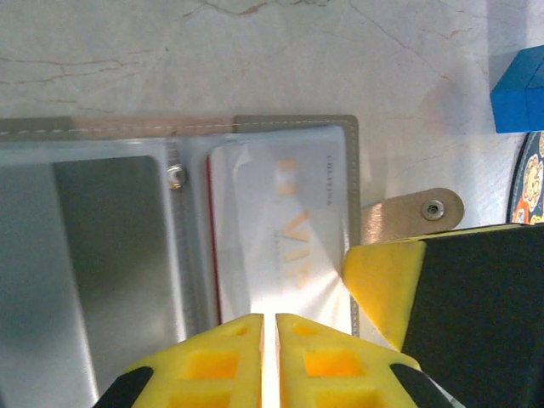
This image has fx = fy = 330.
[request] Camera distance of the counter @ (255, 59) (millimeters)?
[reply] Close to 106 millimeters.
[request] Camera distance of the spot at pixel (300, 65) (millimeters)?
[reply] Close to 118 millimeters.
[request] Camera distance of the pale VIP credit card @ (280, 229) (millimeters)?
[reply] Close to 117 millimeters.
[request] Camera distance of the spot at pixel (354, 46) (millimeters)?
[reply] Close to 134 millimeters.
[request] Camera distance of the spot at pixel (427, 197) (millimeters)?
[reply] Close to 144 millimeters.
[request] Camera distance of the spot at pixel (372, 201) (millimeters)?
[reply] Close to 153 millimeters.
